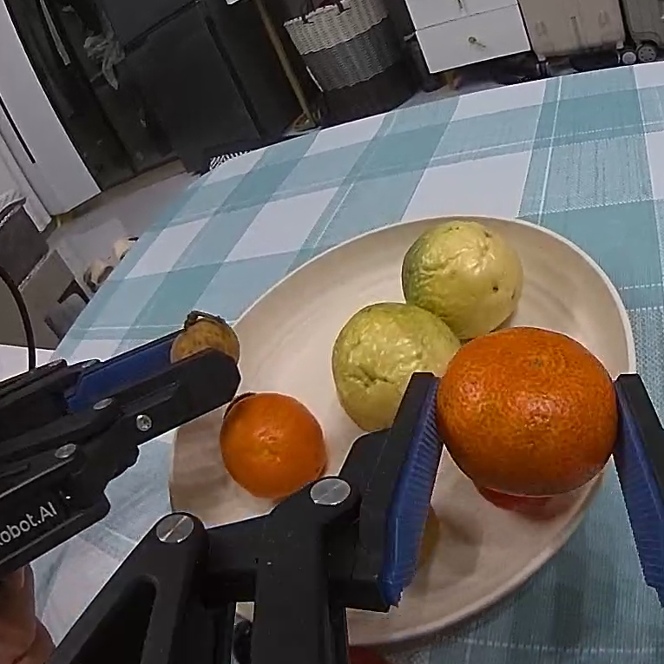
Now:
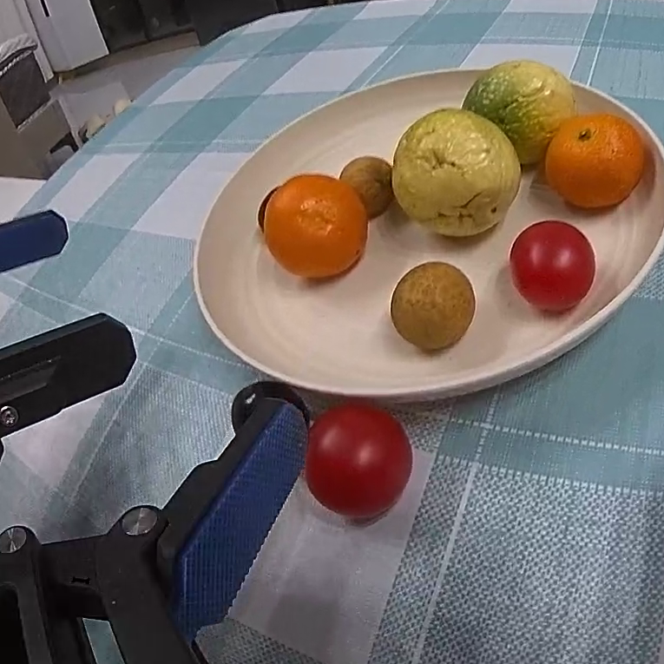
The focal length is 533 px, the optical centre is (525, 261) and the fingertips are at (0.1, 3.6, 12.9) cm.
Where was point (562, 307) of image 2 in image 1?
[527, 518]
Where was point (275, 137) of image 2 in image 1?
[233, 328]
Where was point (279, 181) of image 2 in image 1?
[235, 393]
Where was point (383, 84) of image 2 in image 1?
[328, 253]
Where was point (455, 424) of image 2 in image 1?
[439, 642]
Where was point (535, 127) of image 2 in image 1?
[474, 302]
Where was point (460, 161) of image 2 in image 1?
[391, 375]
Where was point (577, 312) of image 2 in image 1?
[546, 515]
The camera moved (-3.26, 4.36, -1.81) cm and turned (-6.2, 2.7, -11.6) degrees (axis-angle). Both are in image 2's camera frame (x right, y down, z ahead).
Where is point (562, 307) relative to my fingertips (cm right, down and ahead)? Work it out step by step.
Match in image 1: (527, 518)
Lens distortion: too large to triangulate
Estimated depth: about 17.5 cm
Right of the camera = (x - centre x) * depth / focal length = (562 - 525) * 17.5 / 533 = 1.2 cm
Down from the camera = (y - centre y) * depth / focal length = (307 - 261) * 17.5 / 533 = 1.5 cm
Offset = (right, down, depth) - fingertips = (1.2, 1.5, 17.5) - (0.1, 3.6, 12.9) = (1.1, -2.1, 4.6) cm
Between the fingers? no
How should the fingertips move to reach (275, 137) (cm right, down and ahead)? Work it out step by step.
Match in image 1: (233, 328)
Lens distortion: too large to triangulate
Estimated depth: about 24.4 cm
Right of the camera: about -12.7 cm
Down from the camera: about -6.3 cm
Offset = (right, down, depth) - fingertips = (-12.7, -6.3, 24.4) - (0.1, 3.6, 12.9) = (-12.8, -9.9, 11.5) cm
Between the fingers? no
